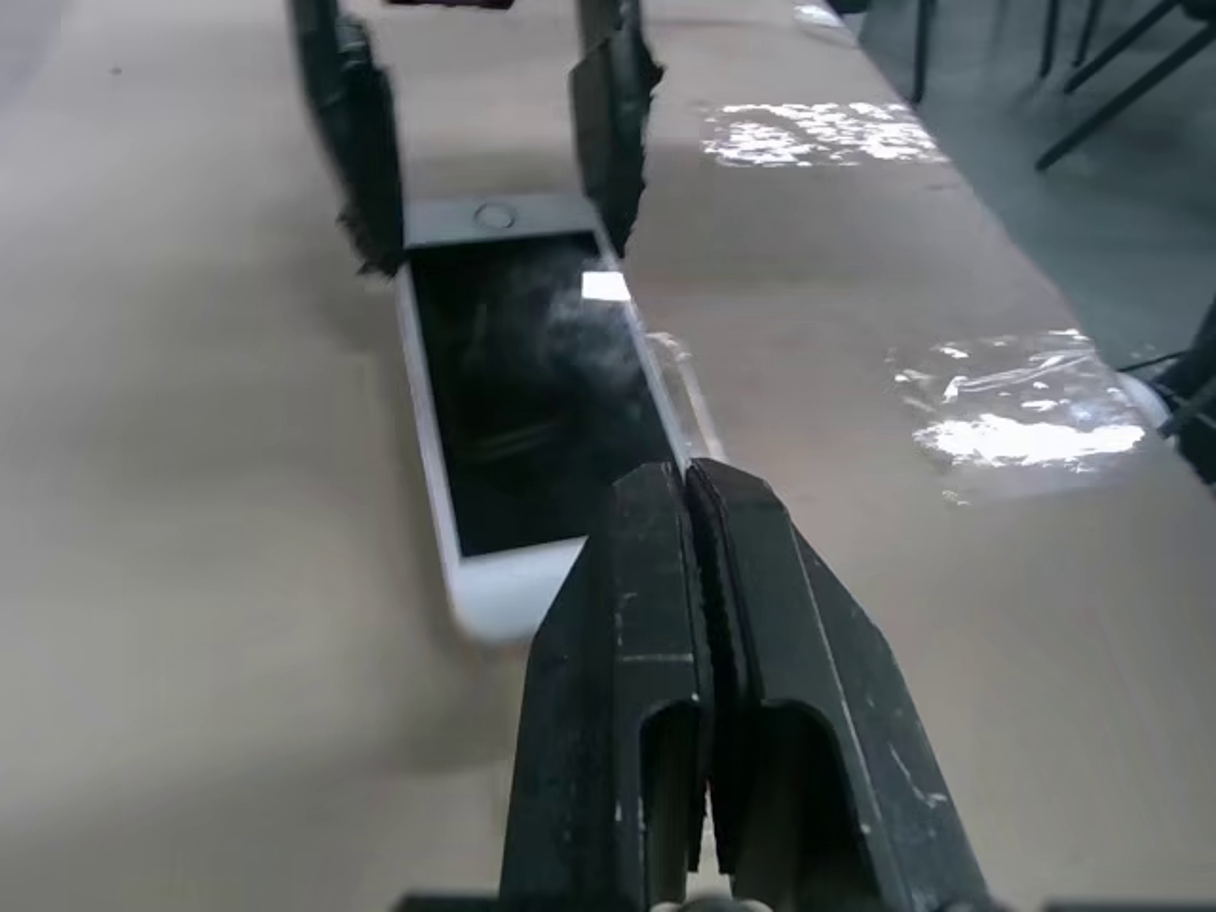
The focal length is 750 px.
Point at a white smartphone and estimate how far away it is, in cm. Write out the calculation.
Location: (517, 360)
Edges: (418, 430), (661, 385)
Apparent size = sqrt((661 - 418)^2 + (430 - 385)^2) = 247 px
Physical size: about 5.6 cm
Depth = focal length * physical size / apparent size = 750 * 5.6 / 247 = 17.0 cm
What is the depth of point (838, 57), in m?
0.326
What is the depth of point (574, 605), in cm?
6.9
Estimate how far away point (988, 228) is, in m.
0.253
